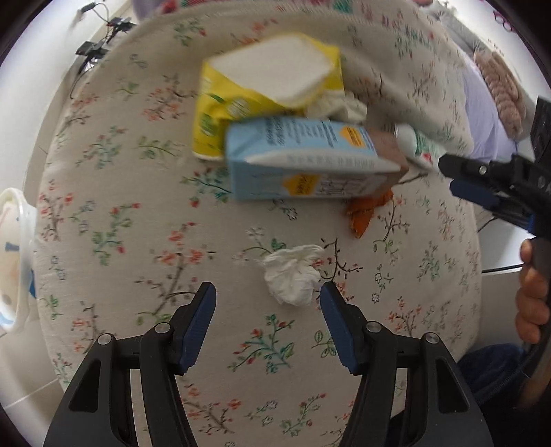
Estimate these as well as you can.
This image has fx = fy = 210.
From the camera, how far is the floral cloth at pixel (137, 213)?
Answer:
It's roughly 13.9 cm from the lens.
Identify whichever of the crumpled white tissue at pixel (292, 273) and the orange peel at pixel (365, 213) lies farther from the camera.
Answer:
The orange peel is deeper.
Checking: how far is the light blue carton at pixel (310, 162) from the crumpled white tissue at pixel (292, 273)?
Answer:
Estimated: 7.4 cm.
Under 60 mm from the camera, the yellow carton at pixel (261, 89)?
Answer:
no
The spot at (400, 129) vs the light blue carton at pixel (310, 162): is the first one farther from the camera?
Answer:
yes
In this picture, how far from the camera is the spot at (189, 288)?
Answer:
Close to 13.8 cm.
